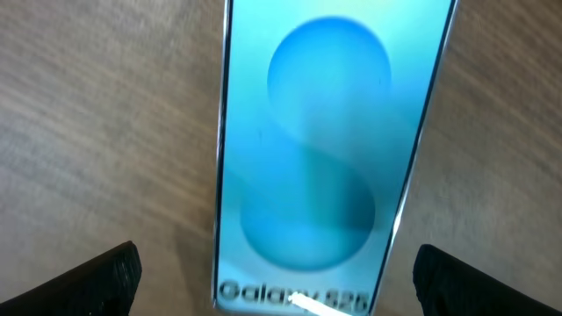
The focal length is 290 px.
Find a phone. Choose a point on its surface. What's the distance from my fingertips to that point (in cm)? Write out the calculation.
Where the fingertips would meet: pixel (278, 259), depth ≈ 9.5 cm
Phone: pixel (332, 60), depth ≈ 9.3 cm
Forward = object depth − fingertip depth = 9.3 − 9.5 = -0.2 cm
Right of the fingertips ≈ 1.8 cm
Down from the fingertips ≈ -6.6 cm
Distance = √(forward² + right² + down²) = √((-0.2)² + 1.8² + (-6.6)²) = 6.8 cm
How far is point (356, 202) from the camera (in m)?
0.108
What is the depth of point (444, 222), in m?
0.121
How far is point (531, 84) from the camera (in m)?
0.104
